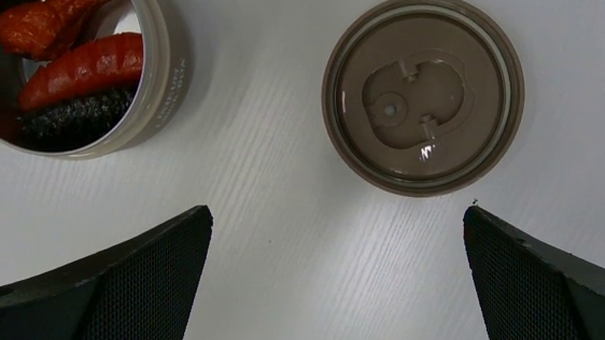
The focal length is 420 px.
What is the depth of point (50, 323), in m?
0.068
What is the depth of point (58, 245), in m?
0.282
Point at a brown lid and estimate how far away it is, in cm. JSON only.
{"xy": [424, 80], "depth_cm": 25.6}
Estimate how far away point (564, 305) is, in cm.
8.5
